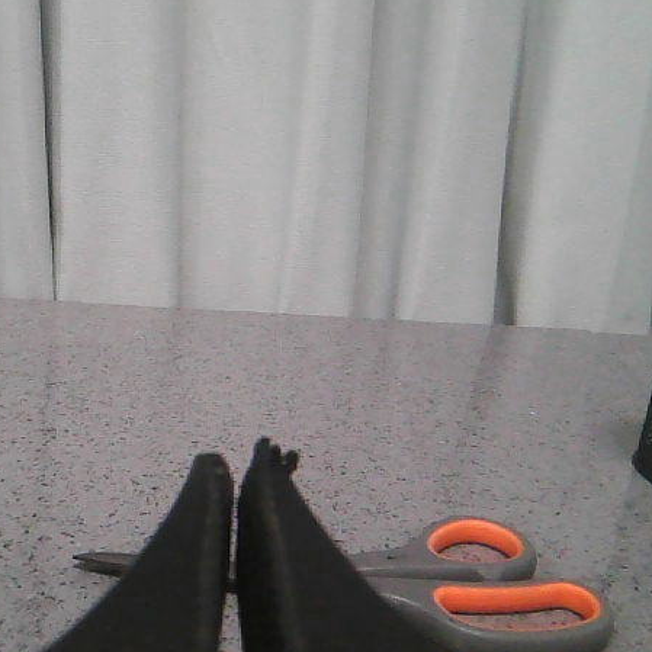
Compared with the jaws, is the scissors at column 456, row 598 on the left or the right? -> Right!
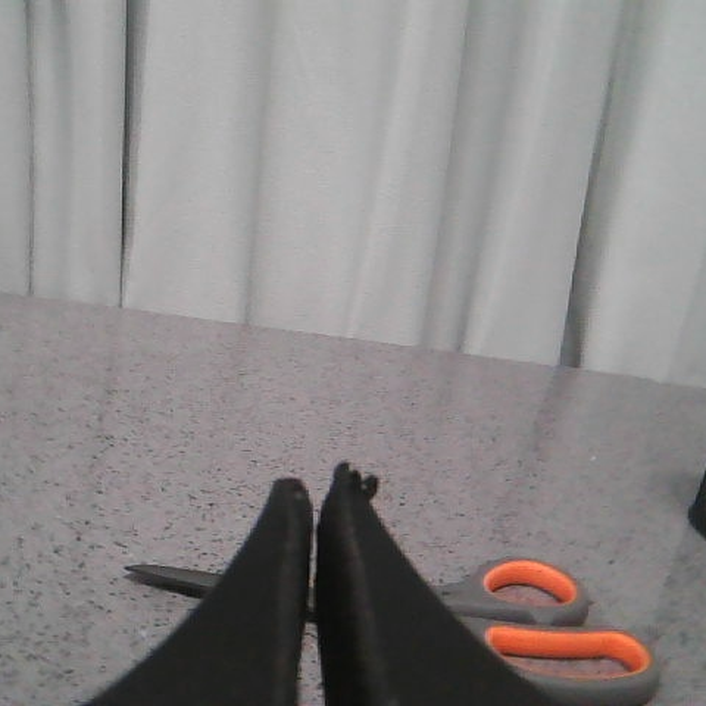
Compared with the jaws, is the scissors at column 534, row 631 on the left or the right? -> Right!
